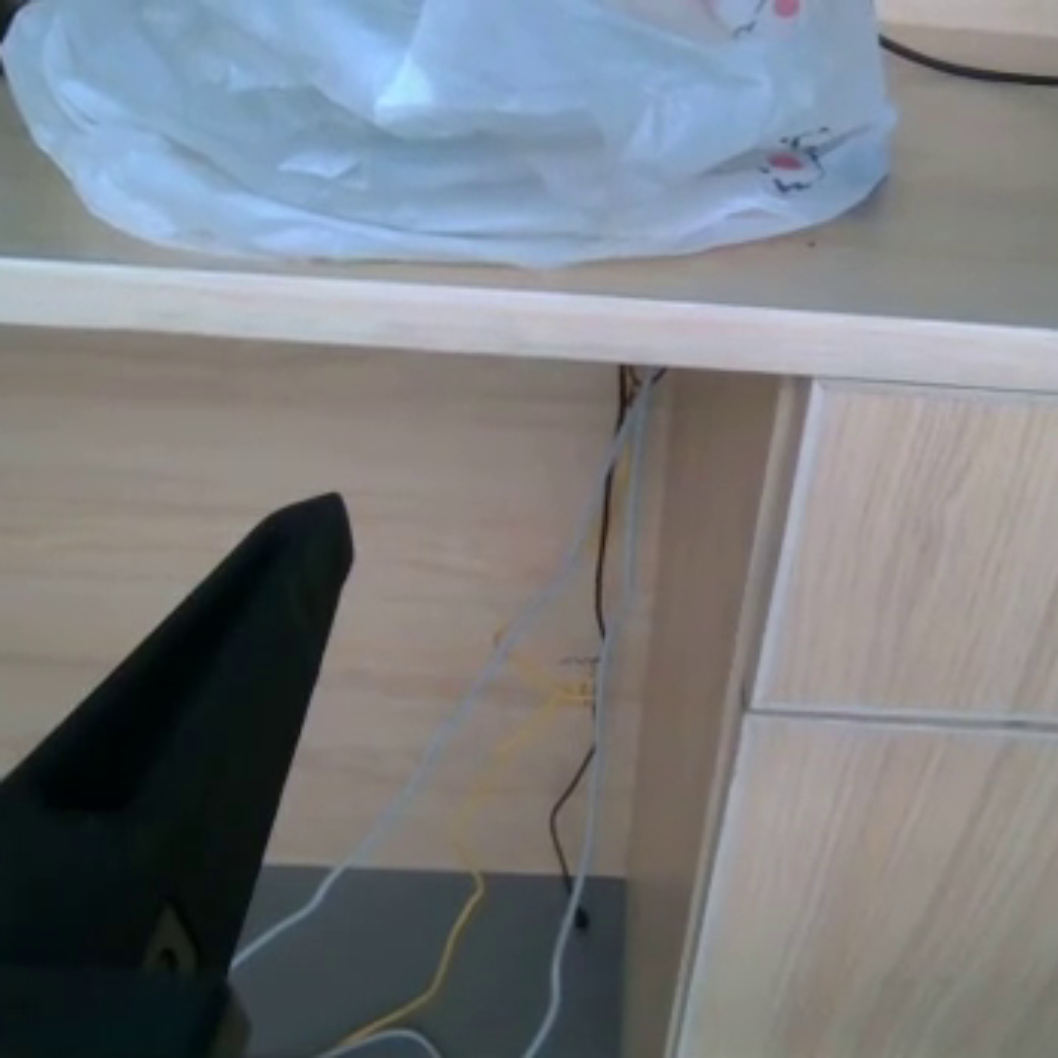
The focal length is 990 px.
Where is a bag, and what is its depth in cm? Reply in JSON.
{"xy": [466, 132], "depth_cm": 24.2}
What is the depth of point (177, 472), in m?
0.870
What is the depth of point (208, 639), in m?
0.098
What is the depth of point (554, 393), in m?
0.811
